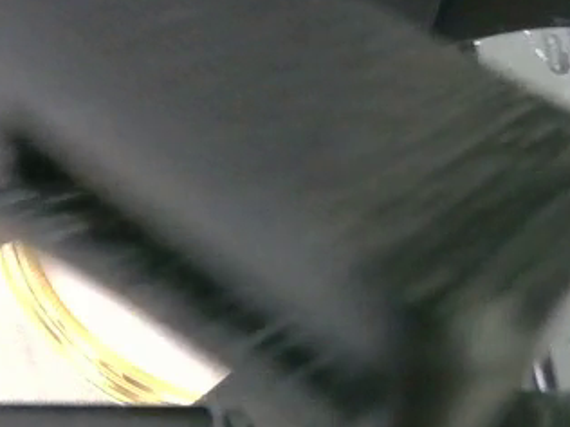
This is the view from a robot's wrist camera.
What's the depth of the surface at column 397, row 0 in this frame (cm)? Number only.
12.1

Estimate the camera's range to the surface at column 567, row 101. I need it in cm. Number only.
36.5

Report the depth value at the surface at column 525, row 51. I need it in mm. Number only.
365

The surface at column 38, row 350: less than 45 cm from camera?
yes

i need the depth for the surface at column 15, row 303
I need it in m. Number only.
0.324

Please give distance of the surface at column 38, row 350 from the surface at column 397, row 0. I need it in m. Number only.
0.259

